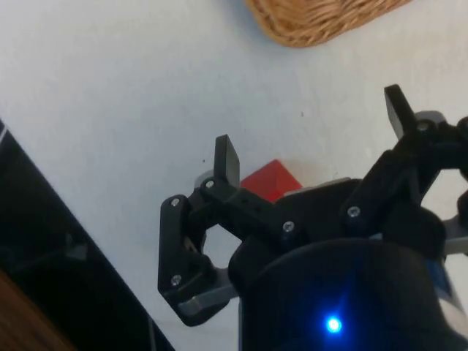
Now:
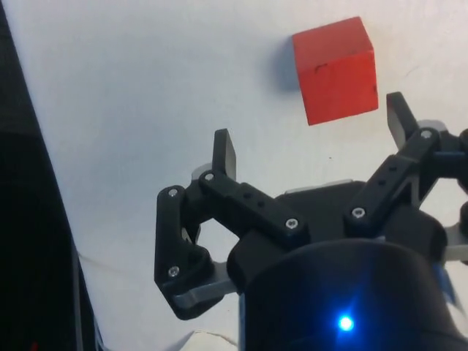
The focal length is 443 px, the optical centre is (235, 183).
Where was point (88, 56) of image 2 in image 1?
[129, 229]
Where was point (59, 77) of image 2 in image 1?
[118, 245]
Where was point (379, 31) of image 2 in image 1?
[296, 162]
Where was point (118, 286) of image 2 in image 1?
out of view
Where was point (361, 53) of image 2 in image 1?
[271, 193]
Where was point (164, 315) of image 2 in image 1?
out of view
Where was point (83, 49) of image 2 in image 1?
[125, 226]
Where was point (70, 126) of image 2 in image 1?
[136, 270]
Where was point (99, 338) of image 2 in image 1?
out of view
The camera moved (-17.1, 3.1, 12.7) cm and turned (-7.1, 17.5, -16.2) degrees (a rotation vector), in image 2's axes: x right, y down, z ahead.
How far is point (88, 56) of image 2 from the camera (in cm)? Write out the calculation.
Match in image 1: (129, 229)
Lens distortion: small
With the camera's turn undone = (129, 229) rotated by (7.1, -17.5, 16.2) degrees = (-31, 120)
Disparity in x = -31 - 88 = -119 px
Pixels from centre = -31 - 235 = -266 px
Depth = (focal length * move right - pixels from centre * move ahead) / disparity = (443 * (-17.1) - (-266) * 12.7) / (-119) = (-7575.3 - (-3378.2)) / (-119) = -4197.1 / (-119) = 35.3 cm
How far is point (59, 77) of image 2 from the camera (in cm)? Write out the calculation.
Match in image 1: (118, 245)
Lens distortion: small
With the camera's turn undone = (118, 245) rotated by (7.1, -17.5, 16.2) degrees = (-49, 134)
Disparity in x = -49 - 59 = -108 px
Pixels from centre = -49 - 235 = -284 px
Depth = (focal length * move right - pixels from centre * move ahead) / disparity = (443 * (-17.1) - (-284) * 12.7) / (-108) = (-7575.3 - (-3606.8)) / (-108) = -3968.5 / (-108) = 36.7 cm
